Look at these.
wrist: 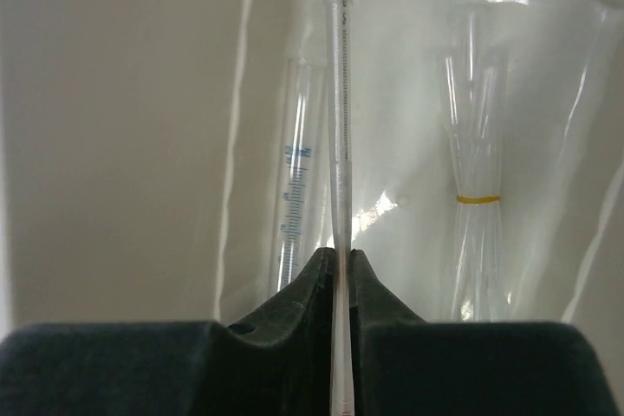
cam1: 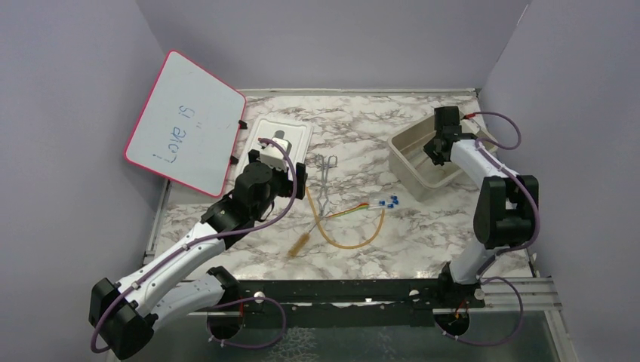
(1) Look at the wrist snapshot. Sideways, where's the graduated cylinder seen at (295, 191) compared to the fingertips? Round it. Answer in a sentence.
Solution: Centering the tool tip on the graduated cylinder seen at (295, 191) calls for a sideways translation of 3 centimeters to the left.
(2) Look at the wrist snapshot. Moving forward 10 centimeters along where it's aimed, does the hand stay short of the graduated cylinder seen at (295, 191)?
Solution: No.
